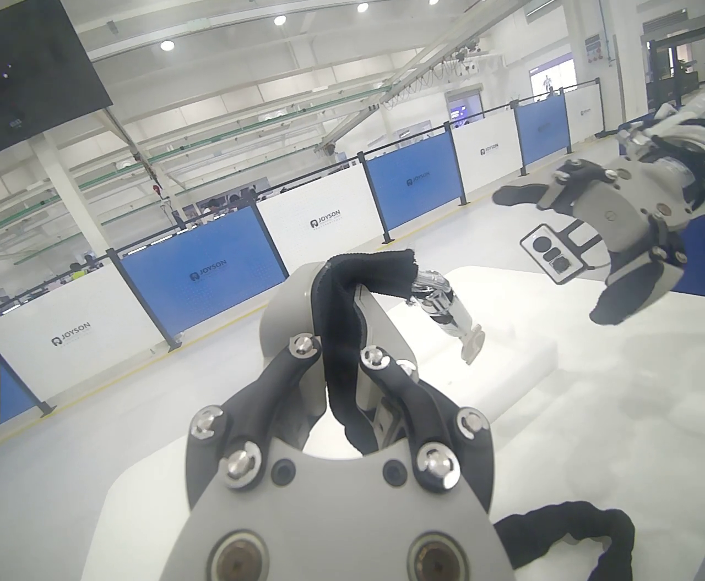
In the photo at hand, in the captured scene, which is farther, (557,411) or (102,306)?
(102,306)

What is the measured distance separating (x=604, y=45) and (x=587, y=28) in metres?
0.408

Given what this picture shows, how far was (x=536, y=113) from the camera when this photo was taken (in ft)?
12.654

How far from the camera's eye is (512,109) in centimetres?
372.5

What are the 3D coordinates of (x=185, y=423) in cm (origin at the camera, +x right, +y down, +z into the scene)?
(-98.3, 83.8, 161.0)

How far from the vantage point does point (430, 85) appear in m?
6.201

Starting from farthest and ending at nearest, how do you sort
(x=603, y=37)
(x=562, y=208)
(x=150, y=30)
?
(x=603, y=37) → (x=150, y=30) → (x=562, y=208)

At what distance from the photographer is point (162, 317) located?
2875mm

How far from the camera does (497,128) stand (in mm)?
3725

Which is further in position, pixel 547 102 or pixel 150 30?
pixel 547 102

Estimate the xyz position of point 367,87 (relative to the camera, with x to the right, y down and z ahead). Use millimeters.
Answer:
(618, -5061, 6371)

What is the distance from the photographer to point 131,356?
2.868 meters

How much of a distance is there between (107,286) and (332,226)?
2519 mm

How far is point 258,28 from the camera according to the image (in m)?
4.451

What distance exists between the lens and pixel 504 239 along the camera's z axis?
7.907 ft

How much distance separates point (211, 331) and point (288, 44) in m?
5.947

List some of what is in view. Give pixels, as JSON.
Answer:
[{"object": "cable", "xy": [566, 527]}]

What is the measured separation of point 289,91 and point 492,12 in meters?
4.384
